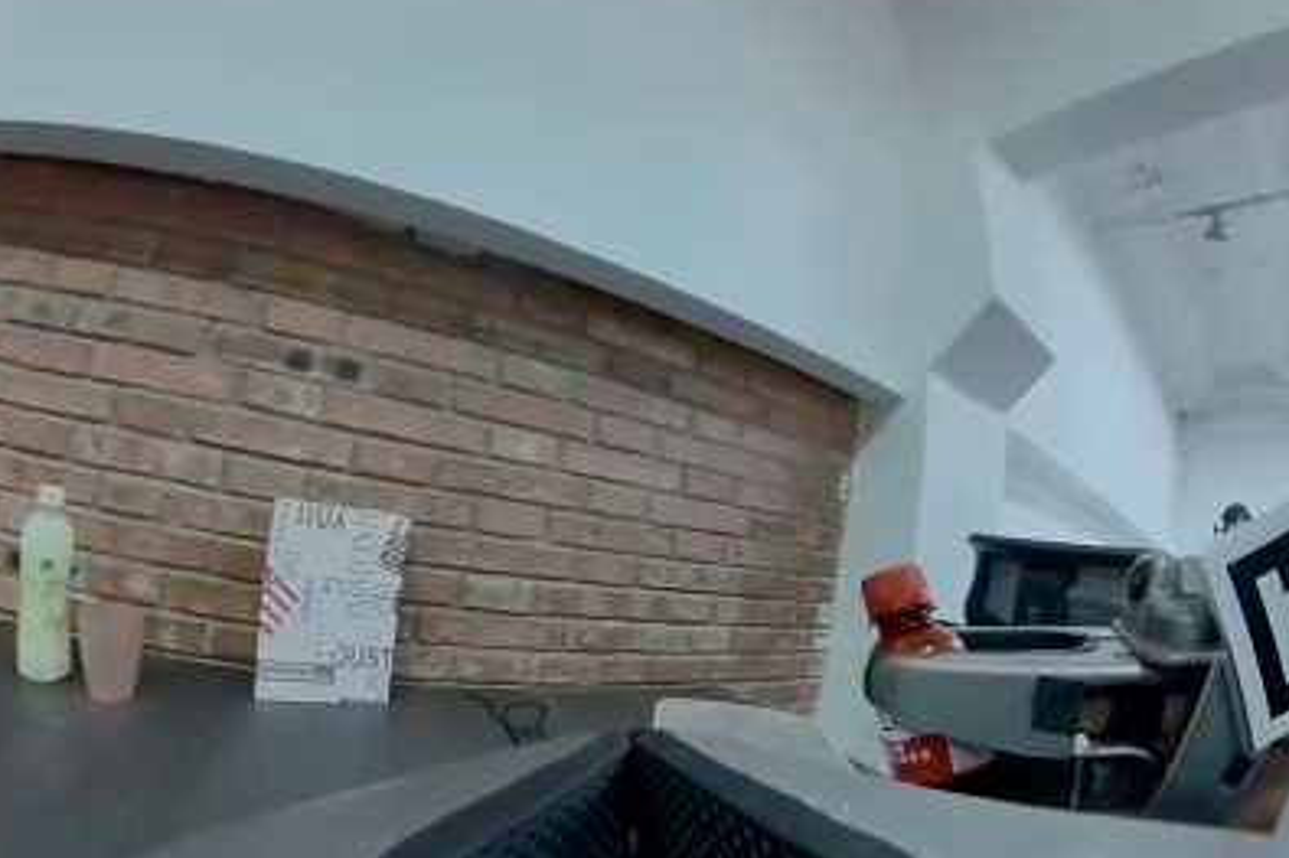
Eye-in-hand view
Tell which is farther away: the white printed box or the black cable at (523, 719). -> The black cable.
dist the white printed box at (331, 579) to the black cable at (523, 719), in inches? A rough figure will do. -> Around 13 inches.
